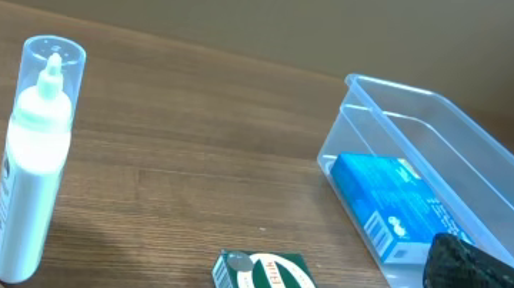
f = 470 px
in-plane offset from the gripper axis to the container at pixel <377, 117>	Right by 150 mm / down by 126 mm.
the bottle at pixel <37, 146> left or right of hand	Left.
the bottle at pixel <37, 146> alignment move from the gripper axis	Left by 79 mm / down by 47 mm.
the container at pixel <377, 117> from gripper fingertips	344 mm.
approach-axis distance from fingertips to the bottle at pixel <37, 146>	114 mm.
